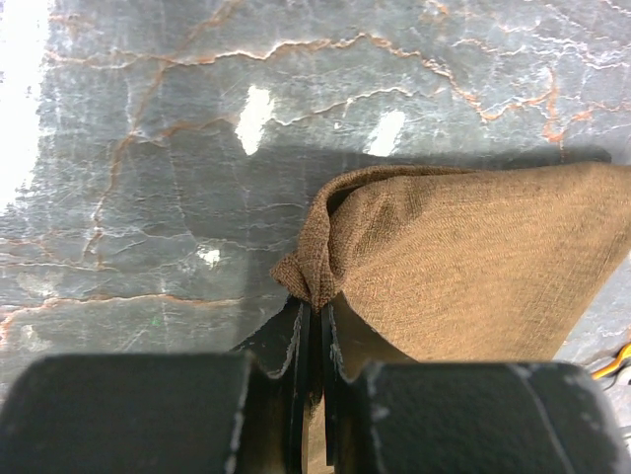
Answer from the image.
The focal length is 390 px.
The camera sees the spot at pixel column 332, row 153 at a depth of 14.4 cm.
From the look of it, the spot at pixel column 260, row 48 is 11.6 cm from the camera.
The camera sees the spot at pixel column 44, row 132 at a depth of 10.6 cm.
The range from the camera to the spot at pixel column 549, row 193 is 18.6 cm.
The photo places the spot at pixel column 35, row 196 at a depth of 11.3 cm.
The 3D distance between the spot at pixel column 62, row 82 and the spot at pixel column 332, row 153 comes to 8.5 cm.
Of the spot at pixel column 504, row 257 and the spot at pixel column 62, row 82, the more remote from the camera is the spot at pixel column 504, row 257.
